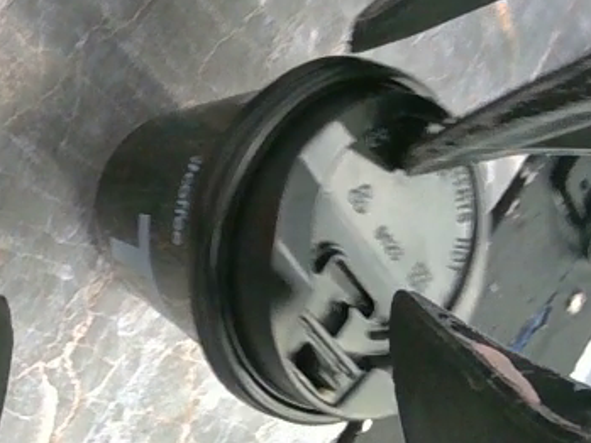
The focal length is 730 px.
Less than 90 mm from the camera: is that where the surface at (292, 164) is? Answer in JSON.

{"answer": false}

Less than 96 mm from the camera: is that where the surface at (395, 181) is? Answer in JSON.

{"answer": false}

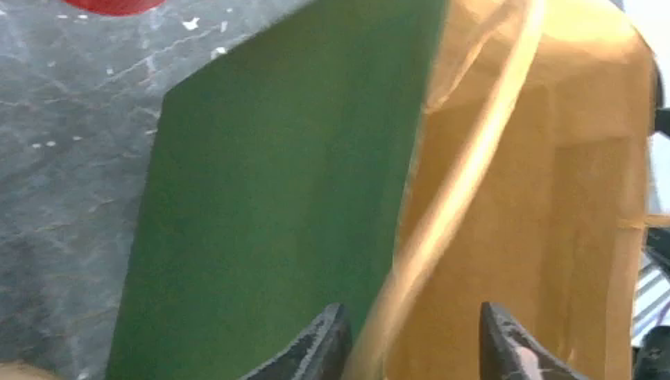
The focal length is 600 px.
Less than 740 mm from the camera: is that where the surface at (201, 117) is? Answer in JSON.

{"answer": true}

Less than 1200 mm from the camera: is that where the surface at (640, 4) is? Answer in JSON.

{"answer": true}

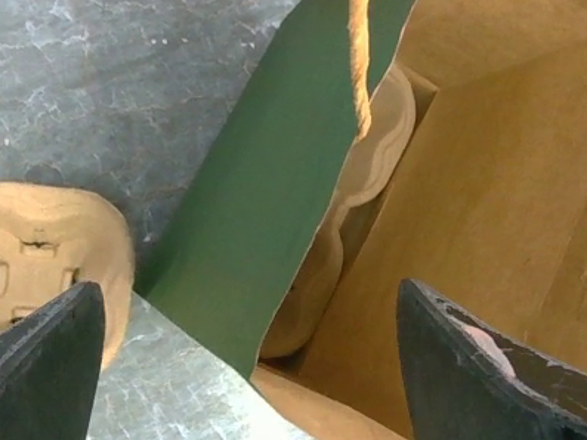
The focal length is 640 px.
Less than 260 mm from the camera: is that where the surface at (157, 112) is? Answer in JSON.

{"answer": false}

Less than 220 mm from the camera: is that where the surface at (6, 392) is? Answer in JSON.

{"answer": true}

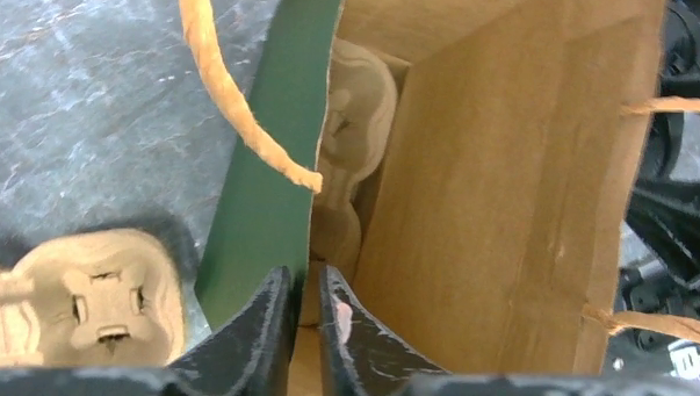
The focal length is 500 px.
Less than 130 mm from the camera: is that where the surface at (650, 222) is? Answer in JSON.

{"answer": false}

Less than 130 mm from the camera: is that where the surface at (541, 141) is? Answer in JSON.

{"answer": false}

